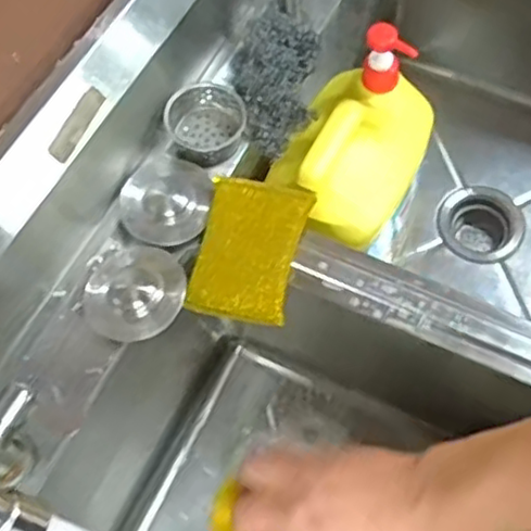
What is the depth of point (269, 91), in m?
0.688
